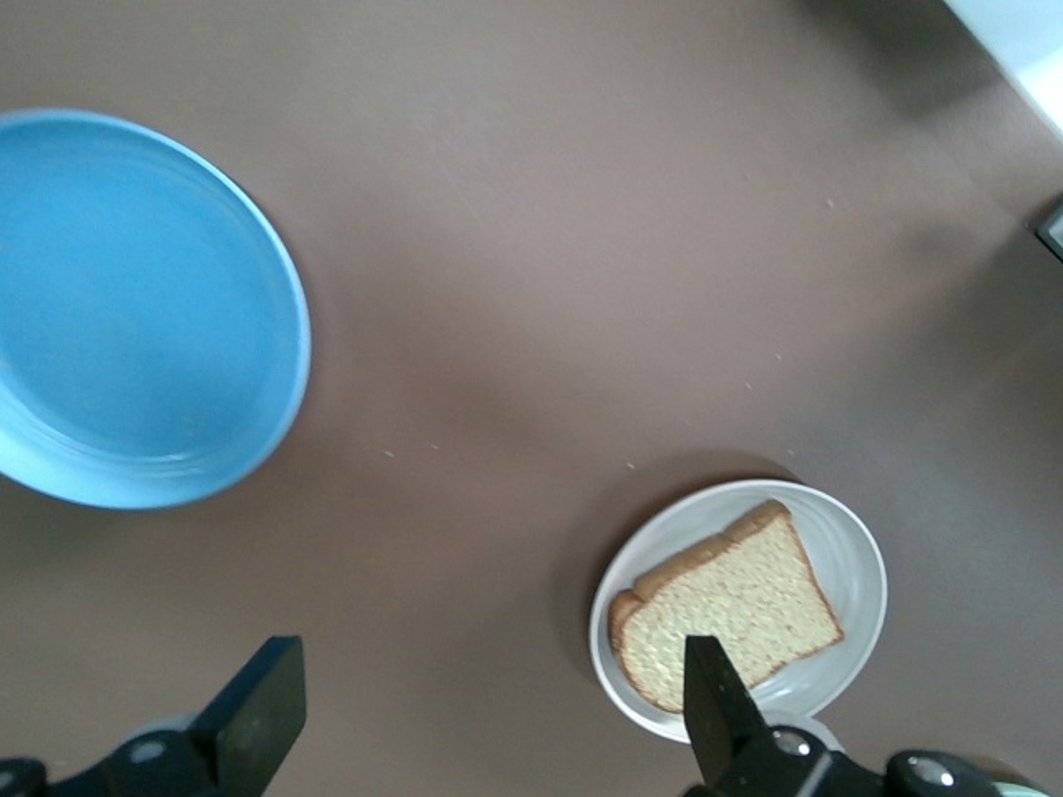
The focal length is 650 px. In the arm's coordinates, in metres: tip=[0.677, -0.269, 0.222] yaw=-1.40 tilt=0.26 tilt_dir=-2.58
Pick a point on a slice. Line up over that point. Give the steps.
Slice: at (743, 588)
Where the gripper would land: (480, 389)
Offset right in the image ≈ 0.167 m
Offset up in the image ≈ -0.142 m
Image right, in the arm's axes = (cos(yaw), sin(yaw)) = (cos(-1.40), sin(-1.40)) = (0.170, -0.985)
Image up, in the arm's axes = (-sin(yaw), cos(yaw)) = (0.985, 0.170)
Move = offset right × image right + offset up × image up = 0.167 × (0.170, -0.985) + (-0.142) × (0.985, 0.170) = (-0.111, -0.189) m
New position = tip + move = (0.677, -0.269) + (-0.111, -0.189) = (0.566, -0.458) m
Length of the move = √((-0.111)² + (-0.189)²) = 0.219 m
Lined up before the move (within 0.02 m)? 0.219 ≥ 0.02, so no
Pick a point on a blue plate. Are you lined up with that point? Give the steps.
Blue plate: at (156, 322)
Where the gripper would land: (480, 389)
Offset right in the image ≈ -0.169 m
Offset up in the image ≈ 0.048 m
Image right, in the arm's axes = (cos(yaw), sin(yaw)) = (cos(-1.40), sin(-1.40)) = (0.170, -0.985)
Image up, in the arm's axes = (-sin(yaw), cos(yaw)) = (0.985, 0.170)
Move = offset right × image right + offset up × image up = -0.169 × (0.170, -0.985) + 0.048 × (0.985, 0.170) = (0.019, 0.175) m
New position = tip + move = (0.677, -0.269) + (0.019, 0.175) = (0.696, -0.094) m
Length of the move = √(0.019² + 0.175²) = 0.176 m
Lined up (within 0.02 m)? 0.176 ≥ 0.02, so no
